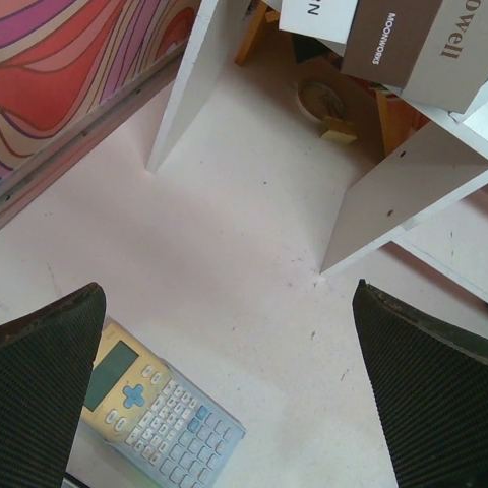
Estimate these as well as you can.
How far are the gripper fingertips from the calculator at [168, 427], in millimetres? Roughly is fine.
Around 245mm.

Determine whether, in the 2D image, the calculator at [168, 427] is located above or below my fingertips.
Below.

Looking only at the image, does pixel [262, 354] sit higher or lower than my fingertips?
Lower.

